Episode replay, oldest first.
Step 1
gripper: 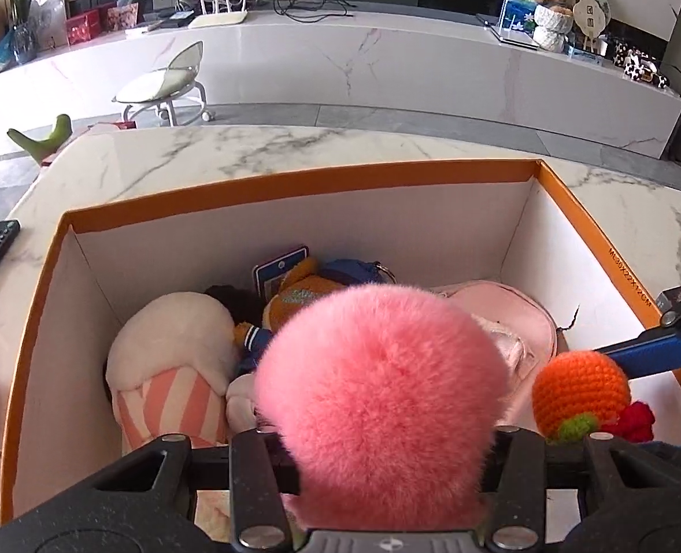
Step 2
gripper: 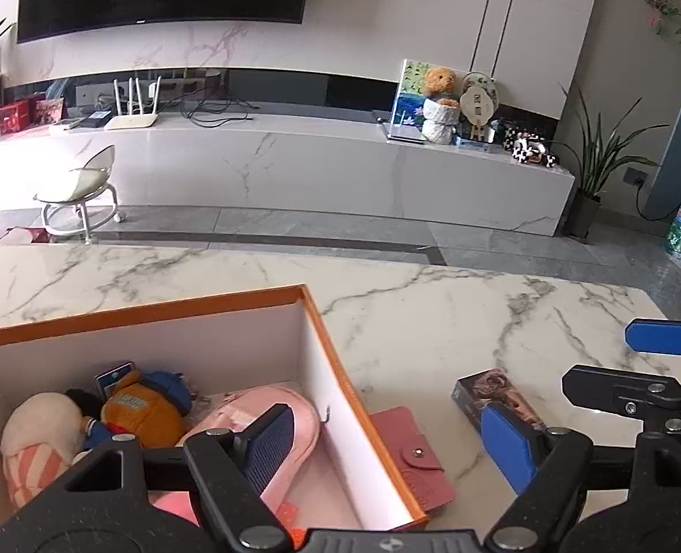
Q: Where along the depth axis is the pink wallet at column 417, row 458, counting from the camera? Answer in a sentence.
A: From the lens, the pink wallet at column 417, row 458 is about 326 mm away.
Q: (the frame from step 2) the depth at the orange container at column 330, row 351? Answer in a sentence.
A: Relative to the camera, the orange container at column 330, row 351 sits at a depth of 291 mm.
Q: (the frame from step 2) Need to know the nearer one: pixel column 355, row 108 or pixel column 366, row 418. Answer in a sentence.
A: Looking at pixel column 355, row 108 and pixel column 366, row 418, what sits nearer the lens is pixel column 366, row 418.
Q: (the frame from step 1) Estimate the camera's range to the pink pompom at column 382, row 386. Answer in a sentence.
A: The photo places the pink pompom at column 382, row 386 at a depth of 98 mm.
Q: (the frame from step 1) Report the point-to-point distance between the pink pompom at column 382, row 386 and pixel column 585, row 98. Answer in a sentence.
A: Taking depth into account, the pink pompom at column 382, row 386 and pixel column 585, row 98 are 1635 mm apart.
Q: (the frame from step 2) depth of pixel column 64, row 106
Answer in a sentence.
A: Along the camera's viewing axis, pixel column 64, row 106 is 1478 mm out.
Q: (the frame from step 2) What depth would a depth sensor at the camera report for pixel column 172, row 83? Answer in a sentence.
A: The distance between the camera and pixel column 172, row 83 comes out to 1499 mm.
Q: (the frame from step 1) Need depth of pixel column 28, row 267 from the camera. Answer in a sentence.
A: Pixel column 28, row 267 has a depth from the camera of 337 mm.
